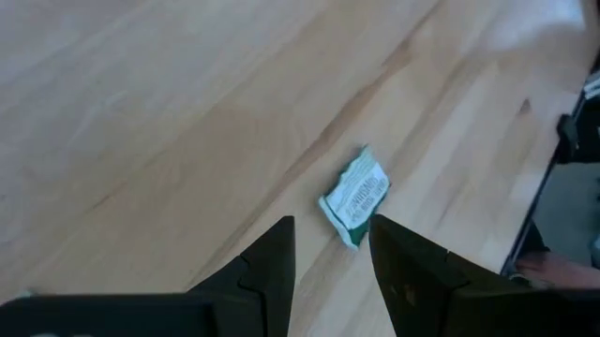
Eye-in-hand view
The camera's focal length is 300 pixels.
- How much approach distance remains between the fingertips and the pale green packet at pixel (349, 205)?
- 56 mm
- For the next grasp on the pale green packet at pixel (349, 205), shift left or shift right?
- Right
